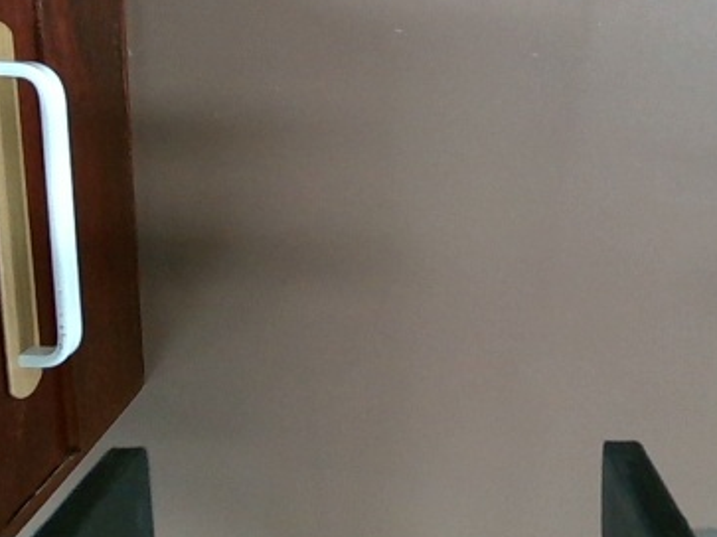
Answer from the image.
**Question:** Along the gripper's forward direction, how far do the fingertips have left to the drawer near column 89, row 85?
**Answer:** around 34.5 centimetres

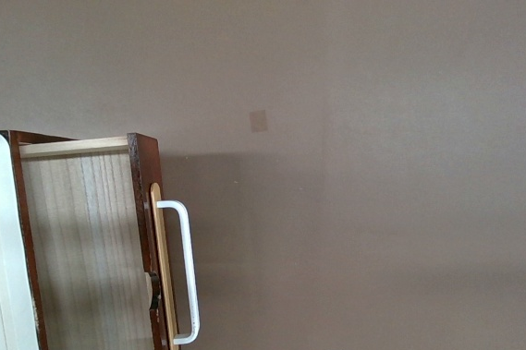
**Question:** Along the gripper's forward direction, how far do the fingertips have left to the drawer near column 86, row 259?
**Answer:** around 26.4 centimetres

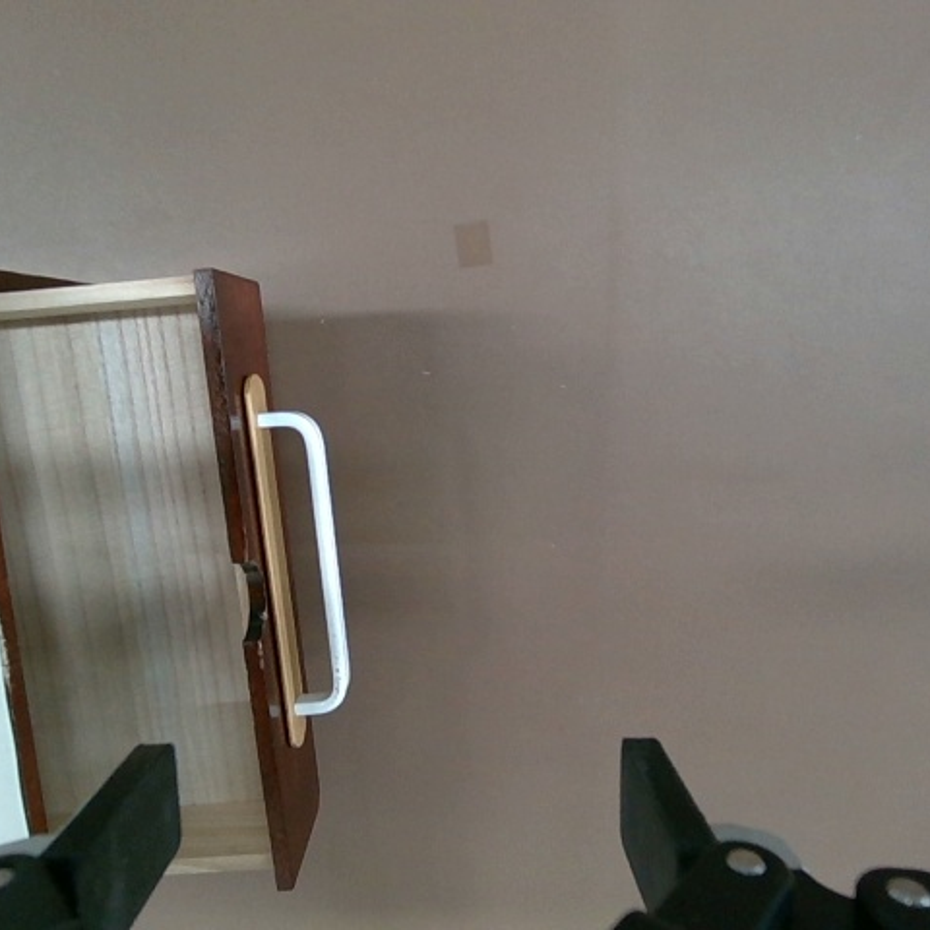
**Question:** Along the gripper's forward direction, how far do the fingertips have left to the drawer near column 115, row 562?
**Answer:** around 25.8 centimetres

